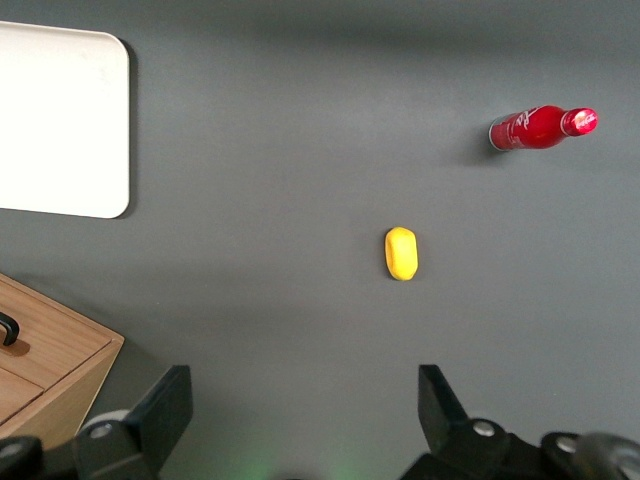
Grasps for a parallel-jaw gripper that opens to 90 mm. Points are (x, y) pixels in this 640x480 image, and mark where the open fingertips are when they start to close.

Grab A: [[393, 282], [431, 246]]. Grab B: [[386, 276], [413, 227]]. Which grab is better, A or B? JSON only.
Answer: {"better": "B", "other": "slips"}

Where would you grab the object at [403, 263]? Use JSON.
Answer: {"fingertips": [[378, 252], [420, 250]]}

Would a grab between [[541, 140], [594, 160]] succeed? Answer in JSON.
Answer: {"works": false, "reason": "slips"}

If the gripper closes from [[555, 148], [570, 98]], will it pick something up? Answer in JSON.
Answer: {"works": true}

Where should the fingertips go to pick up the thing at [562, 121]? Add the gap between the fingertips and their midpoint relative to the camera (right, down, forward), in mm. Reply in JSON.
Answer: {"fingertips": [[558, 102], [560, 148]], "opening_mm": 50, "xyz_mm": [263, -128, 427]}

